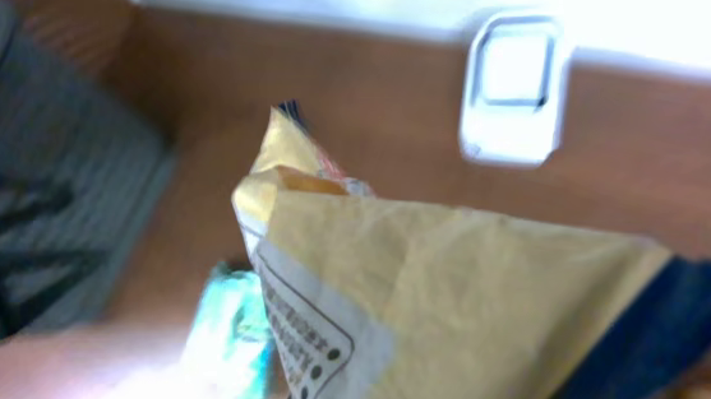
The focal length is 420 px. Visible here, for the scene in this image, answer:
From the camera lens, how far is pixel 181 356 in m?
0.545

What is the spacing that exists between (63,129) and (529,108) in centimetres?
55.5

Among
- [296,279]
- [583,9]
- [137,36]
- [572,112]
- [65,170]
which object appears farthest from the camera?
[137,36]

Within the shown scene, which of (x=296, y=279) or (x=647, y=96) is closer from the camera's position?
(x=296, y=279)

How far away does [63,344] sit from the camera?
62.8 centimetres

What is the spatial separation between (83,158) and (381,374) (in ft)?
2.032

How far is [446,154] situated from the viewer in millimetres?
504

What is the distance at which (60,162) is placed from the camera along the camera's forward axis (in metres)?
0.530

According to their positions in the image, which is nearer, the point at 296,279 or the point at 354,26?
the point at 296,279

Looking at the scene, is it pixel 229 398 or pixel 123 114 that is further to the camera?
pixel 123 114

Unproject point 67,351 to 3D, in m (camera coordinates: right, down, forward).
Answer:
(-0.438, 0.231, 0.622)

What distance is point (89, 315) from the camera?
0.628m

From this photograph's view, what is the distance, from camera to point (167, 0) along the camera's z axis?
80.9 centimetres

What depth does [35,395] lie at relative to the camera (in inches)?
24.14

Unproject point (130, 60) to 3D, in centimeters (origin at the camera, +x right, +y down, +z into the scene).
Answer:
(-44.5, -27.5, 81.7)

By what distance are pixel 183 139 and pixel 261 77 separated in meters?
0.166

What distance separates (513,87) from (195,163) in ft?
1.570

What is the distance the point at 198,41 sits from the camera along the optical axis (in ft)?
2.491

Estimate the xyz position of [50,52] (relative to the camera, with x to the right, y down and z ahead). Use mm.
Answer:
(-383, -184, 517)

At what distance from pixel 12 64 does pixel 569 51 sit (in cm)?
63.1

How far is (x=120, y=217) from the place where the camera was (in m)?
0.642

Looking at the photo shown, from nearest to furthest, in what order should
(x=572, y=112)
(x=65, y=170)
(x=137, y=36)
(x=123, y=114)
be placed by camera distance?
(x=572, y=112)
(x=65, y=170)
(x=123, y=114)
(x=137, y=36)

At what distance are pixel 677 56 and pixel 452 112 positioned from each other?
0.232 m
